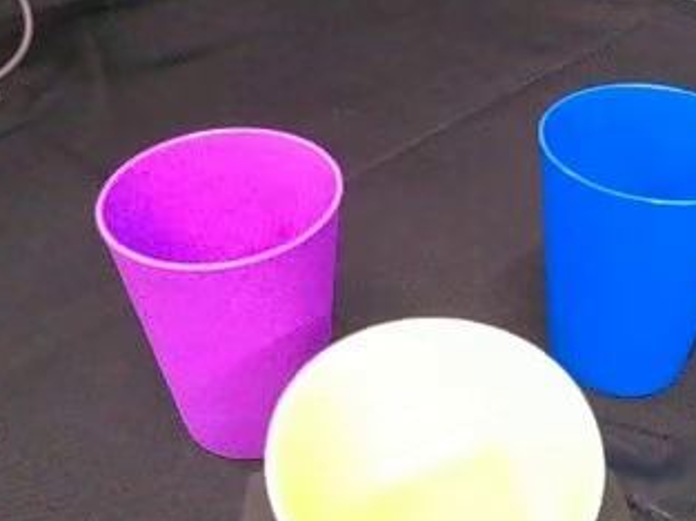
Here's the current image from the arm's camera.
is the purple cup at (216, 221) thinner than 2.6 cm across
Answer: no
Need the purple cup at (216, 221)'s length. Measure in cm. Just the number.
Answer: 9.2
Guess how far the purple cup at (216, 221) is from the lens. Measure in cm. Just the number.
Answer: 26.4
